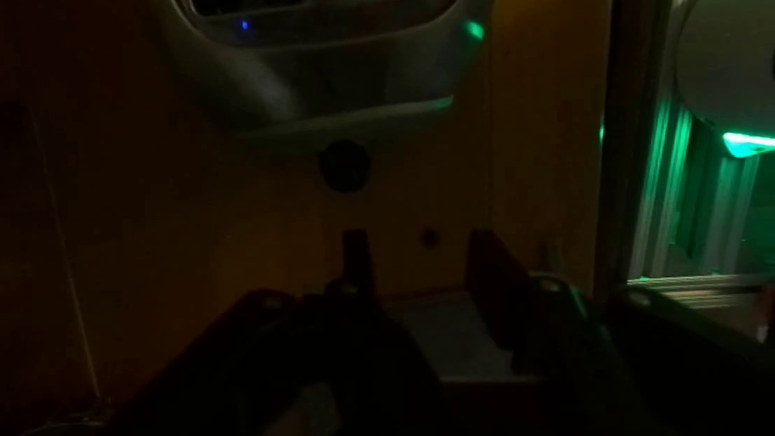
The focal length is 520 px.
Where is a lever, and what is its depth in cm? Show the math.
Pixel: (344, 166)
Edge pixels: (322, 178), (368, 154)
Size in pixels = sqrt((368 - 322)^2 + (178 - 154)^2) = 52 px
Real size: about 2.1 cm
Depth = focal length * real size / size in pixels = 520 * 2.1 / 52 = 21.0 cm
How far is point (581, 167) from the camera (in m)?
0.369
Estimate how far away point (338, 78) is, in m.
0.175
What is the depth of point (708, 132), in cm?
46.3
